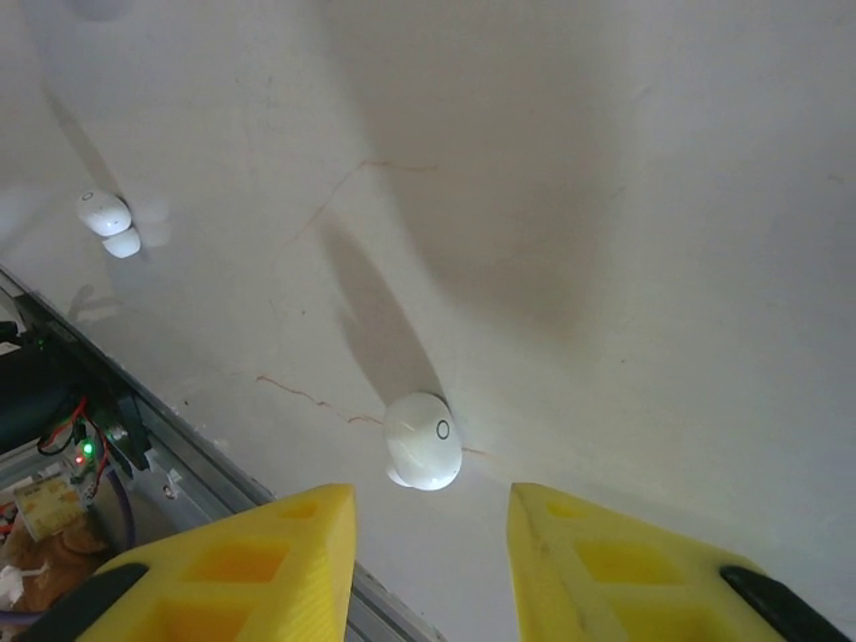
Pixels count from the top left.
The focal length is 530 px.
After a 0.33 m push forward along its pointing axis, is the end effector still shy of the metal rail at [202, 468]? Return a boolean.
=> false
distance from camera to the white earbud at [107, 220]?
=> about 0.190 m
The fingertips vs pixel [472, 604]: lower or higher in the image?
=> higher
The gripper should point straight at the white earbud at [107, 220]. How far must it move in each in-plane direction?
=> left: 0.118 m, then up: 0.020 m
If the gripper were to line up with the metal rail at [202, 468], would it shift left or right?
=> left
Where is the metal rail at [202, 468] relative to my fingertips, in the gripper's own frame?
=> left: 0.121 m, then down: 0.123 m, then forward: 0.143 m
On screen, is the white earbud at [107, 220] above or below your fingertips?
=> above
